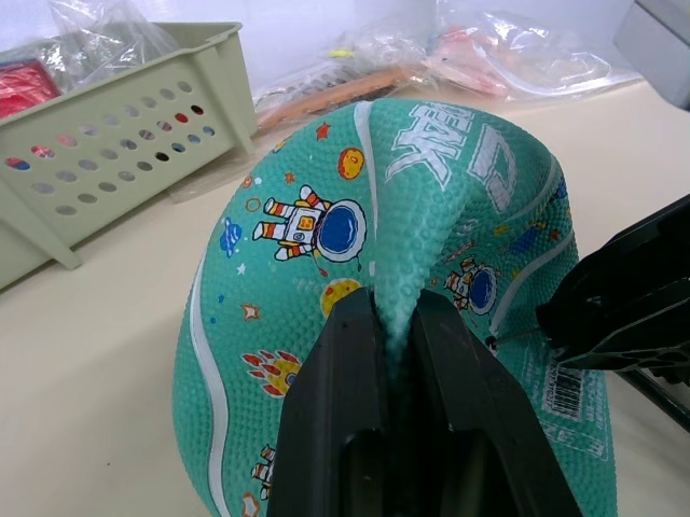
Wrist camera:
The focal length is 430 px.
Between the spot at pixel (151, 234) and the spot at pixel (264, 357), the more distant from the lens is the spot at pixel (151, 234).
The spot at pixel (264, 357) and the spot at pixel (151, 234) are 0.28 meters apart.
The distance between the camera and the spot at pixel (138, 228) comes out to 0.36 meters.
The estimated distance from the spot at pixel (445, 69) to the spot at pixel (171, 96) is 0.33 meters.
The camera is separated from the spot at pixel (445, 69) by 0.52 meters.
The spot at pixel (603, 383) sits 0.15 meters from the camera.
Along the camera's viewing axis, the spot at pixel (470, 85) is 0.50 meters out.
